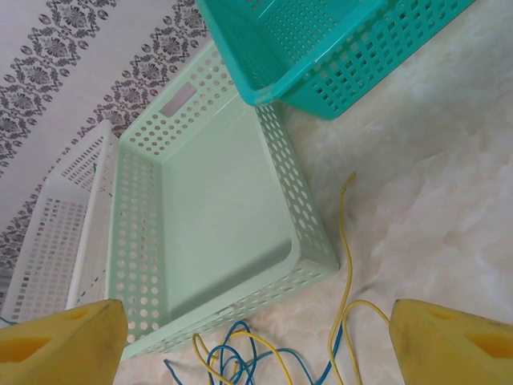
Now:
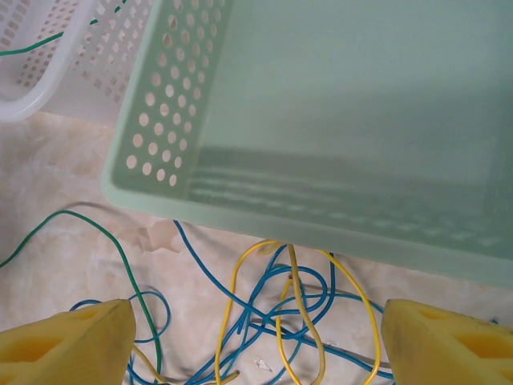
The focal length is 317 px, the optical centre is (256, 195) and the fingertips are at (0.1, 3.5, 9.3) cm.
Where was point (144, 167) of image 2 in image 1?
[130, 324]
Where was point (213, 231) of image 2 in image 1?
[191, 360]
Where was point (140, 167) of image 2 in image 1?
[127, 325]
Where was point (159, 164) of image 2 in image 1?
[140, 319]
